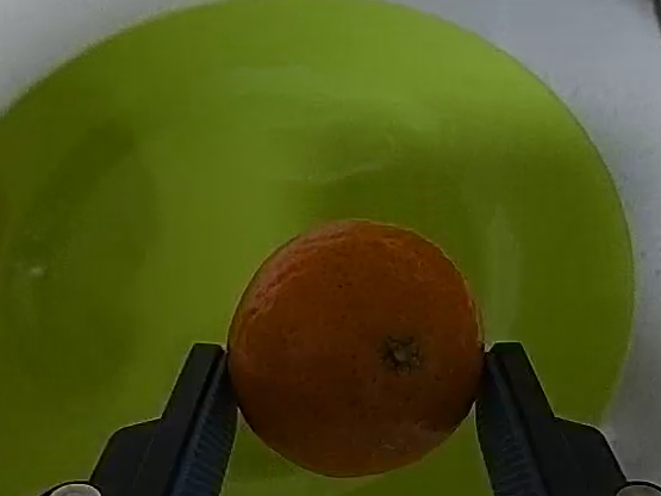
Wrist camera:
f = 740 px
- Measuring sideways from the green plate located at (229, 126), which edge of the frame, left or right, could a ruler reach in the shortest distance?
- left
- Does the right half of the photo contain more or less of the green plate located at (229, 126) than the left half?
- less
